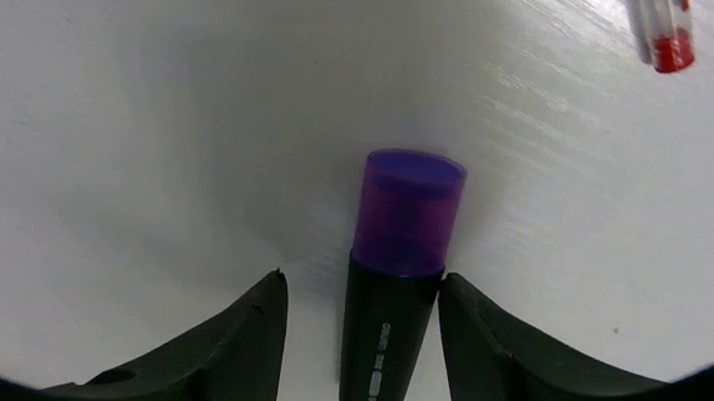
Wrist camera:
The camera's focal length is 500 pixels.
Q: In this wrist-cam shot, is the red cap right of the fingers? (yes/no)
A: yes
Q: How far am I from the purple-capped black highlighter, measured at the fingertips?
A: 1.5 centimetres
Q: How far does the hand have to reach forward to get level with the red cap?
A: 1.6 centimetres
